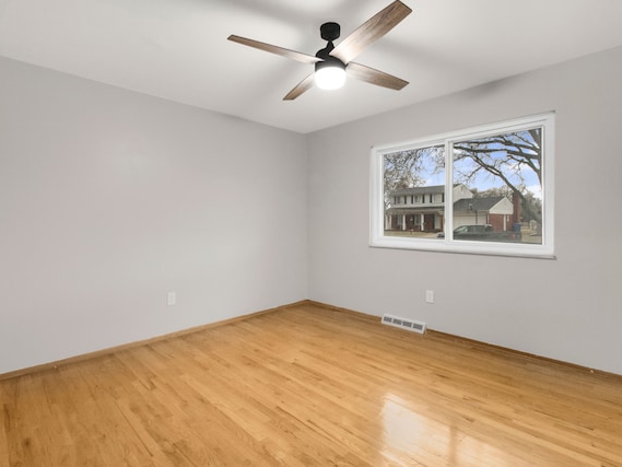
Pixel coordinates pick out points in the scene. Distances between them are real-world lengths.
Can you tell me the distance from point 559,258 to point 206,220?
3347mm

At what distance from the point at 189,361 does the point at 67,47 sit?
2.58 m

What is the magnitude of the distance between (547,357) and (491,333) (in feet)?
1.42

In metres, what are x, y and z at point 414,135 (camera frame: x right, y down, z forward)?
(1.13, -1.08, 3.58)

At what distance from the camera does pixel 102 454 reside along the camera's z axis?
166 centimetres

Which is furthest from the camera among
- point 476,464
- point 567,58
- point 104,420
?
point 567,58

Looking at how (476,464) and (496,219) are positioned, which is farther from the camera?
(496,219)

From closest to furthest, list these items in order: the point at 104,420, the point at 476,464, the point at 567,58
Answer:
the point at 476,464 < the point at 104,420 < the point at 567,58

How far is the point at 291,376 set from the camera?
2.51 m

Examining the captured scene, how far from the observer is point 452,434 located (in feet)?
6.06

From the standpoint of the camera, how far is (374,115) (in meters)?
3.90

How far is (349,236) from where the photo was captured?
4.21 meters

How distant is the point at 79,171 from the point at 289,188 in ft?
7.95

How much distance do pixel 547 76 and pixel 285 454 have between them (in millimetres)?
3350

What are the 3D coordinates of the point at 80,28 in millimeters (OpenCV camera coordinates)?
(-1503, -1331, 2092)

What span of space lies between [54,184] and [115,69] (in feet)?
3.50

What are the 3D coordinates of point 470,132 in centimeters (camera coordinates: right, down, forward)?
(156, -99, 322)

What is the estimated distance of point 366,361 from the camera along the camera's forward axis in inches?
110

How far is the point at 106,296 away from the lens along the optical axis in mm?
2920

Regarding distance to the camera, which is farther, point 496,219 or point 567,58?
point 496,219

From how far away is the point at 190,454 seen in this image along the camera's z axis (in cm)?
167

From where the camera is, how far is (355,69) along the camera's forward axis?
2178mm

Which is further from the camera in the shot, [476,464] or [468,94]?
[468,94]
